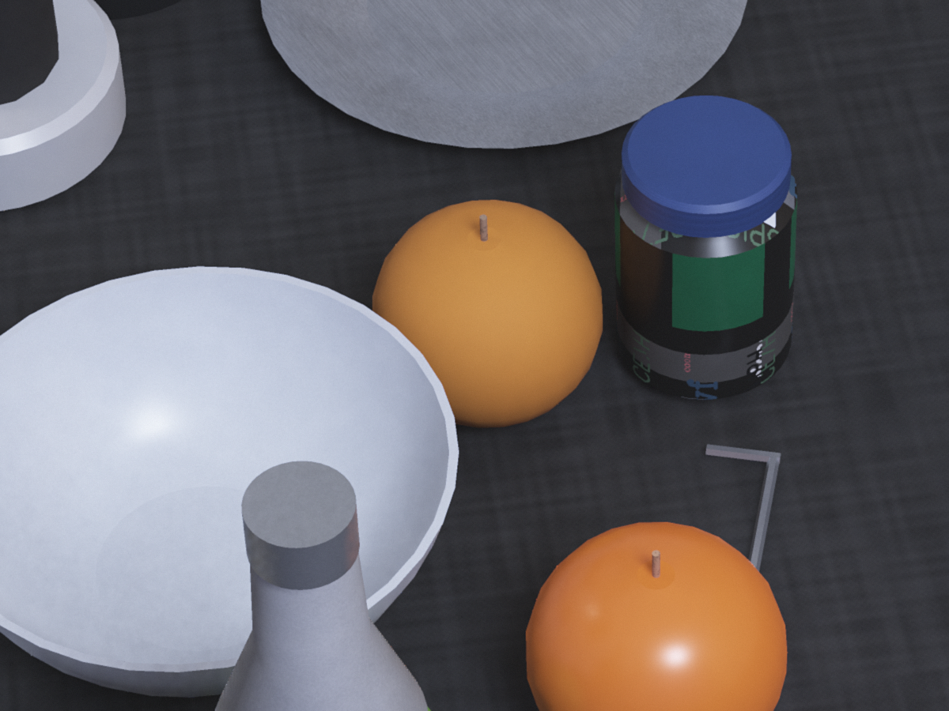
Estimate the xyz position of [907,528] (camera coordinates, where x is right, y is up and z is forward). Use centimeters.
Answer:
(14.4, -5.8, 133.4)

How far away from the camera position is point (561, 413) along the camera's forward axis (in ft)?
4.508

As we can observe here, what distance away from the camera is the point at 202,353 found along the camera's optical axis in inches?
53.41

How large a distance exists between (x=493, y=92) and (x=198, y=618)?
26.5 cm

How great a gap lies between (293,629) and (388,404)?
27.8 cm

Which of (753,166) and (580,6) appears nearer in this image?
(753,166)

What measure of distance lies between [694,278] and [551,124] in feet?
0.484

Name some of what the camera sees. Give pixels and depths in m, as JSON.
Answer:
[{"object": "jar", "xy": [705, 247], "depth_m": 1.317}]

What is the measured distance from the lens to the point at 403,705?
1097mm

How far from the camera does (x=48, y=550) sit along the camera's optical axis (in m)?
1.327

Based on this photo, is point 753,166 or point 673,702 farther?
point 753,166

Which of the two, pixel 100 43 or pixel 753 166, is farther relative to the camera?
pixel 100 43

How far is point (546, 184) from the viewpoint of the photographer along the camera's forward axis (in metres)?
1.450

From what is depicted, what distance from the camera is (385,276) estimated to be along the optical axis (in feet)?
4.410

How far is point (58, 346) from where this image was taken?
52.82 inches

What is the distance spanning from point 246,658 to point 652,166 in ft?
0.978

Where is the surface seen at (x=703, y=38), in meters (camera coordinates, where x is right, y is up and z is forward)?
(0.085, 0.117, 1.481)

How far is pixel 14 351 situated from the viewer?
52.37 inches
